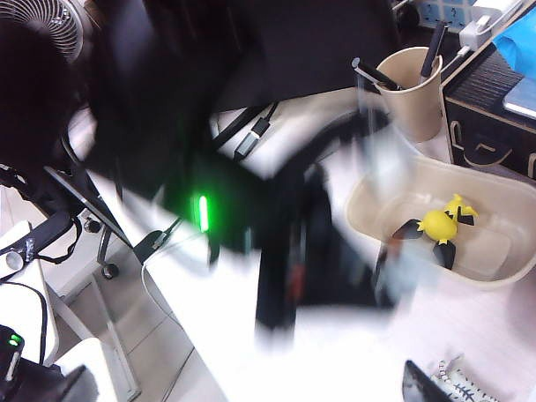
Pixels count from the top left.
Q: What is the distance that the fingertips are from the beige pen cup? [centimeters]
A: about 41.9 centimetres
